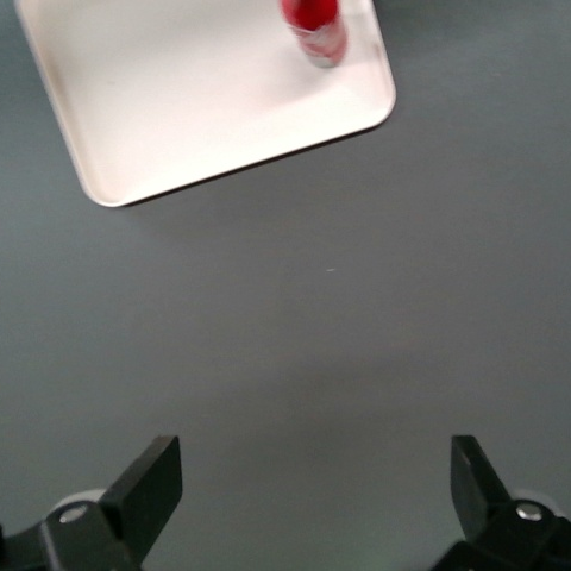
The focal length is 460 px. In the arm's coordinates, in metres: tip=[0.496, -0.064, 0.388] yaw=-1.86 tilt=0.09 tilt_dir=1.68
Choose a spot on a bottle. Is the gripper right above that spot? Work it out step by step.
Bottle: at (314, 20)
Spot straight below the gripper: (360, 276)
Gap right in the picture ~ -0.031 m
Gap up in the picture ~ 0.241 m
Picture right, in the arm's axes = (cos(yaw), sin(yaw)) = (cos(-1.86), sin(-1.86)) = (-0.285, -0.958)
Picture up, in the arm's axes = (-sin(yaw), cos(yaw)) = (0.958, -0.285)
Move = gap right * picture right + gap up * picture up = -0.031 * (-0.285, -0.958) + 0.241 * (0.958, -0.285) = (0.240, -0.039) m
New position = tip + move = (0.496, -0.064) + (0.240, -0.039) = (0.736, -0.103) m
Distance to move = sqrt(0.240**2 + (-0.039)**2) = 0.243 m
Lined up (within 0.02 m)? 0.243 >= 0.02, so no
